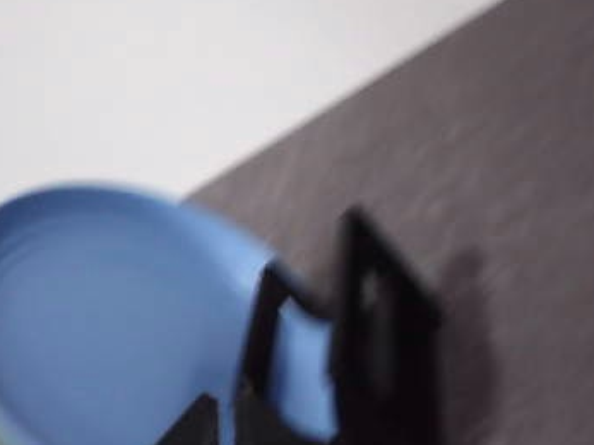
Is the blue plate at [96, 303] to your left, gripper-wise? yes
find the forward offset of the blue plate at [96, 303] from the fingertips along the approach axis 9.5 inches
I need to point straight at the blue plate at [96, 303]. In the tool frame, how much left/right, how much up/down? 2.5 inches to the left / 3.9 inches down
